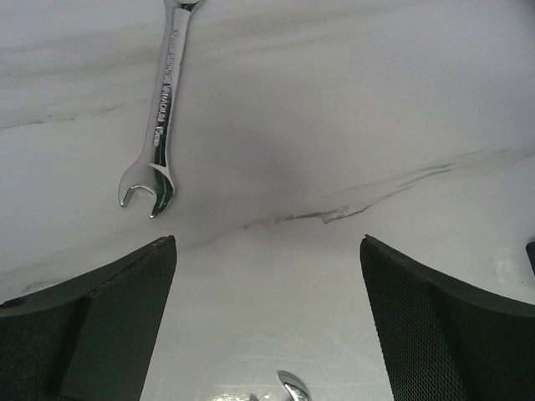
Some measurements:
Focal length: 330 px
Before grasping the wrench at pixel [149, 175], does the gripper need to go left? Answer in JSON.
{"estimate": true}
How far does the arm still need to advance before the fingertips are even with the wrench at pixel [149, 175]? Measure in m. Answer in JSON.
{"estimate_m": 0.054}
